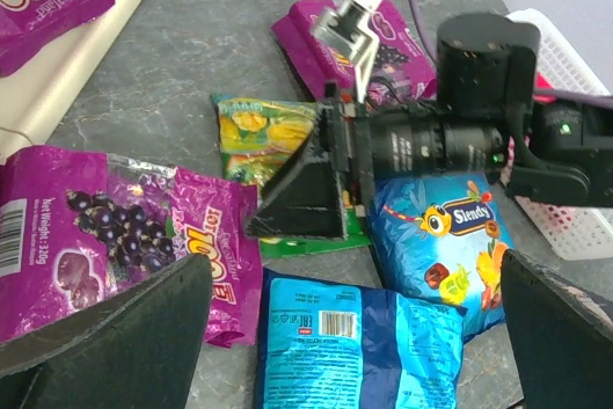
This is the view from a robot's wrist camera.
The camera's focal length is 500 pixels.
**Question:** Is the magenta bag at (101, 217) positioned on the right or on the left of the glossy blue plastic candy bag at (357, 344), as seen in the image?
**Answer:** left

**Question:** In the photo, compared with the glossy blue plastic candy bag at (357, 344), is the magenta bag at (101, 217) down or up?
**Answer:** up

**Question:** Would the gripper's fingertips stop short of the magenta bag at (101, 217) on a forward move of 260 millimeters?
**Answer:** no

